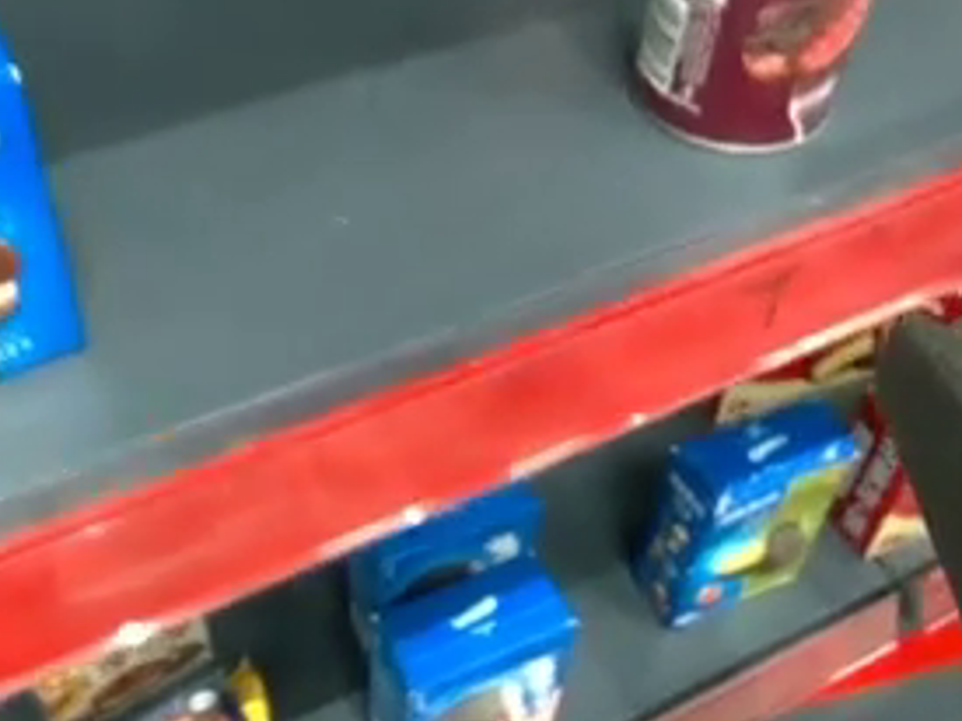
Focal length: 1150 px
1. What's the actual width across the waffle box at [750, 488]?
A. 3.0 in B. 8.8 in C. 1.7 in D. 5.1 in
D
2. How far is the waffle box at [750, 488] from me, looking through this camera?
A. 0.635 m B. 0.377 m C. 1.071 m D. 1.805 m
A
